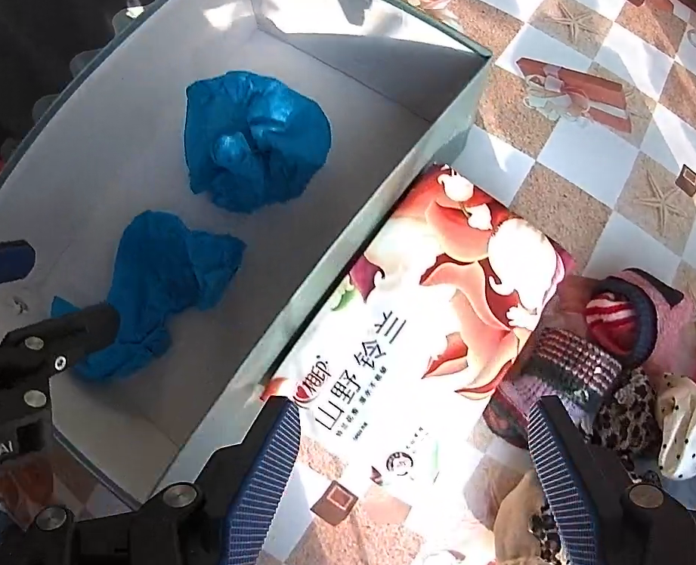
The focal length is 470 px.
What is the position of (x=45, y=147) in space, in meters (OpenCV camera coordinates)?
(-0.195, -0.084, 0.244)

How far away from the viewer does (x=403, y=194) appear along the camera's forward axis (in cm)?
23.6

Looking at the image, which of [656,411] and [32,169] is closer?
[656,411]

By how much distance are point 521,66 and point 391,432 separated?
0.289m

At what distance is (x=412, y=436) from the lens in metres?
0.204

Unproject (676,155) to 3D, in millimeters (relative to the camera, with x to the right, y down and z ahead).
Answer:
(257, -103, 293)

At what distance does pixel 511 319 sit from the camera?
0.213 metres

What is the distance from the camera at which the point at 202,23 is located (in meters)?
0.291

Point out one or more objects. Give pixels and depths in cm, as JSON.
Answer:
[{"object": "checkered tablecloth", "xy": [673, 70], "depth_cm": 31.2}, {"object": "box", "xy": [332, 251], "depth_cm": 19.9}]

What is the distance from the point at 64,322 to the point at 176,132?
225mm

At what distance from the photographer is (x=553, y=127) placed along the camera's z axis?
30.6cm

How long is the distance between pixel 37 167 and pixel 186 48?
13.4 centimetres

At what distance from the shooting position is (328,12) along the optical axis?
0.900 feet

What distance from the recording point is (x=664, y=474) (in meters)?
0.189

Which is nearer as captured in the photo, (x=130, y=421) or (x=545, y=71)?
(x=130, y=421)

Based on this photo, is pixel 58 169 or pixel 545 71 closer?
pixel 58 169

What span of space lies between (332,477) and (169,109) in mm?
287

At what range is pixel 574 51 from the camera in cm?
32.3
